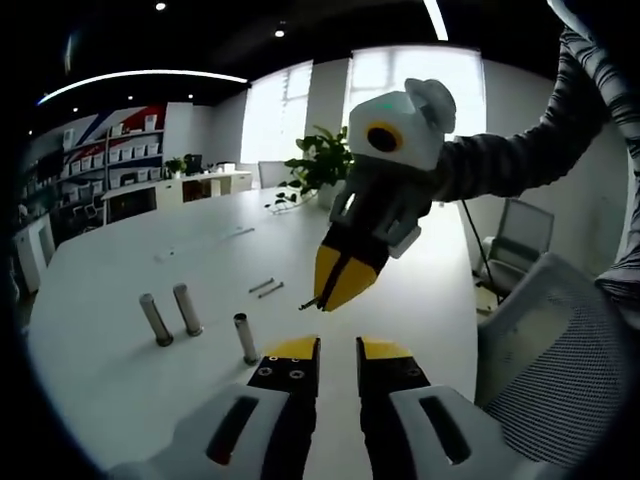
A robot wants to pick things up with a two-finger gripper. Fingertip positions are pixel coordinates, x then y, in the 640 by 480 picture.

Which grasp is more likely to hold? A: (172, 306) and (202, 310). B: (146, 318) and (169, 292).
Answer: A

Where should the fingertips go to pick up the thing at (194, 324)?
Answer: [[172, 314], [201, 304]]

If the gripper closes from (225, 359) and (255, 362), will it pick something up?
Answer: No

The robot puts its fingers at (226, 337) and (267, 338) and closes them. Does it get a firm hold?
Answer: Yes

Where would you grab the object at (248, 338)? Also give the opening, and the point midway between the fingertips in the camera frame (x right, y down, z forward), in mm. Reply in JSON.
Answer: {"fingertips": [[237, 362], [252, 321]], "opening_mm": 57, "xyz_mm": [-86, 94, 180]}

